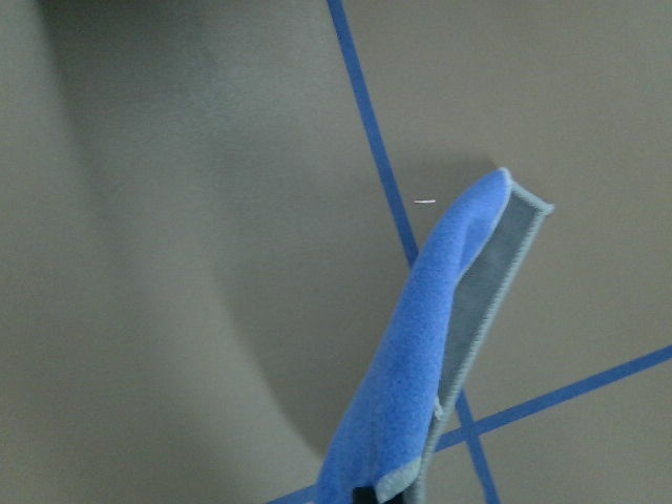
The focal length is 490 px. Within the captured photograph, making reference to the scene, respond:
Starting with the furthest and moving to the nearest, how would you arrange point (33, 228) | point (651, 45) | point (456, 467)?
point (651, 45) > point (456, 467) > point (33, 228)

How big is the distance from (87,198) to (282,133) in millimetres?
134

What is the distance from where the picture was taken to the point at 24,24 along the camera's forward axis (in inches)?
12.28

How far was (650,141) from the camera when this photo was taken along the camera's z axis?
371 millimetres

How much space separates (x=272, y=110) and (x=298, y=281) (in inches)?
4.66

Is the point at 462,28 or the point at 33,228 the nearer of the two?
the point at 33,228

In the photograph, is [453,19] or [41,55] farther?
[453,19]

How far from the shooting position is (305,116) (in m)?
0.34

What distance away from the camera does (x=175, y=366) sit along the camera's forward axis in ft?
1.04

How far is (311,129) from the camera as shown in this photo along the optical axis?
1.101 ft

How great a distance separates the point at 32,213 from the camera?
308 mm

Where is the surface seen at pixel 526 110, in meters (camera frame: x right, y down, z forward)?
(0.140, -0.103, 0.358)

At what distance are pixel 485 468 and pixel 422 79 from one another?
281 millimetres

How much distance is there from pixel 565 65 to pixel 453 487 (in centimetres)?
31.9

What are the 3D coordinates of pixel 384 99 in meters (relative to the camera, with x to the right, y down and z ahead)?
(0.034, -0.107, 0.344)

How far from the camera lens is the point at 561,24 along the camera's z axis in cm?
36.5

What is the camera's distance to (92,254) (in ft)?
1.03

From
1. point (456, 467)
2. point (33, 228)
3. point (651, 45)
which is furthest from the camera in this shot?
point (651, 45)

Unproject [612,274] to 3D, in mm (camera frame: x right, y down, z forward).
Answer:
(206, 18, 363)

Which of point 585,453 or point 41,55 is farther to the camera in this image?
point 585,453

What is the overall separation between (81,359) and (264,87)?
0.704 feet

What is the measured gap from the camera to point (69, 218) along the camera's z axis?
0.31 metres

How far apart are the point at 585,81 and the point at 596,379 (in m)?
0.22
